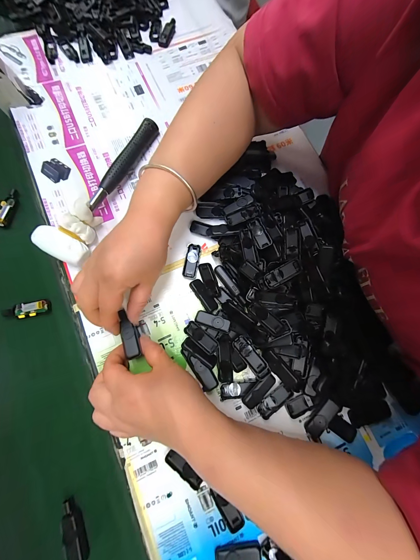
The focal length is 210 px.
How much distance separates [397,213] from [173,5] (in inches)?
21.47

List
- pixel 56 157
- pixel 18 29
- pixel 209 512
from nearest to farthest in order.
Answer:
pixel 209 512
pixel 56 157
pixel 18 29

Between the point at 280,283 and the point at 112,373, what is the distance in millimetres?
201

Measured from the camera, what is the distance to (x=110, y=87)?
345mm

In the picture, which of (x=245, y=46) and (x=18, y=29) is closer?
(x=245, y=46)

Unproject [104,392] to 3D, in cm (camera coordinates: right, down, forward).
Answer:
(-10.5, 11.2, 21.2)

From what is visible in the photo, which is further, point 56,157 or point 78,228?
point 56,157

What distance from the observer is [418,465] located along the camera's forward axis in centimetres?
16.4

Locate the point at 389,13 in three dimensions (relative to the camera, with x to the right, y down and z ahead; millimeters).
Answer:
(118, -175, 139)

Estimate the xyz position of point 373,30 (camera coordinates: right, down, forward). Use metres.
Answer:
(0.115, -0.175, 0.150)

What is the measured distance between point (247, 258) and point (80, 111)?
34.6 cm

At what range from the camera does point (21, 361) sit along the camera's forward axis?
51.7cm

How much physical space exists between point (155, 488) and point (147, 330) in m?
0.17

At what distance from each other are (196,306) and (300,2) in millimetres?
285

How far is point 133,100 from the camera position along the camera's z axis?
0.34m

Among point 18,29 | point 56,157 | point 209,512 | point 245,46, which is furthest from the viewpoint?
point 18,29

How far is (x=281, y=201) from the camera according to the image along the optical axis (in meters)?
0.28

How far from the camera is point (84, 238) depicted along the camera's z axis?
273 mm

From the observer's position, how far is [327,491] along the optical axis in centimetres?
16.6

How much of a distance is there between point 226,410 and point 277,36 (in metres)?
0.36

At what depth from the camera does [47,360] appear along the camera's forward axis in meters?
0.54

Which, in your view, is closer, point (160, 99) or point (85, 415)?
point (160, 99)

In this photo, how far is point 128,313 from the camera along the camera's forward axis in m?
0.24
